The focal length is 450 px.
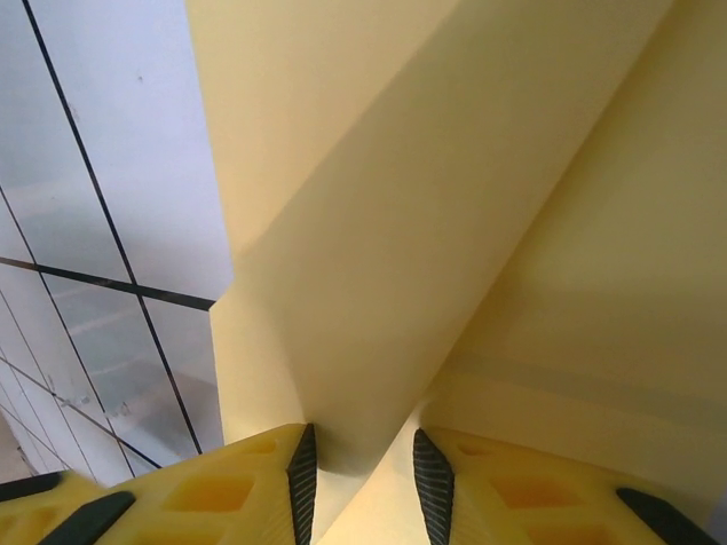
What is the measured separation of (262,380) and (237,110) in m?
0.07

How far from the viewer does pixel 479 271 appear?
6.7cm

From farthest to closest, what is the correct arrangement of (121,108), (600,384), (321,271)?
(121,108) > (321,271) > (600,384)

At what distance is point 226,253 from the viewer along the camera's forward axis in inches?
4.24

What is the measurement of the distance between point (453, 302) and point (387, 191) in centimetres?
2.1

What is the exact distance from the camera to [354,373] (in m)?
0.09

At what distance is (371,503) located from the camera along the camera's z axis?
0.357ft

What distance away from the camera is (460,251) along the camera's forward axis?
0.223ft

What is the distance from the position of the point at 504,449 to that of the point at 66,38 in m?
0.14

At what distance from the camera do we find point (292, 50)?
0.240 feet

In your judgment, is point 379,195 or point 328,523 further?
point 328,523

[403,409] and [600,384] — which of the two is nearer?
[600,384]

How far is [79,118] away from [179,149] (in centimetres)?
4.7

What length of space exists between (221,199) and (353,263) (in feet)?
0.13

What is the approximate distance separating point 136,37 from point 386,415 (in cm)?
9.6

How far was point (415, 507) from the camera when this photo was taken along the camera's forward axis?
3.89 inches

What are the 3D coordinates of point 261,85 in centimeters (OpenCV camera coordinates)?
(-1.8, -3.3, 8.0)

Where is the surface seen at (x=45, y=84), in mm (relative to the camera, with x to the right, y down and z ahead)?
(-93, -55, 131)

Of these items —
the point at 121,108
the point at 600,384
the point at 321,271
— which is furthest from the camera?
the point at 121,108

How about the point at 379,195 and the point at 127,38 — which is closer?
the point at 379,195

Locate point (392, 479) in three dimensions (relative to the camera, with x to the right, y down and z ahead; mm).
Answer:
(6, 46, 100)

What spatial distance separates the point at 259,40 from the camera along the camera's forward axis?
0.08 meters

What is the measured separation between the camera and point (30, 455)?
0.54 m
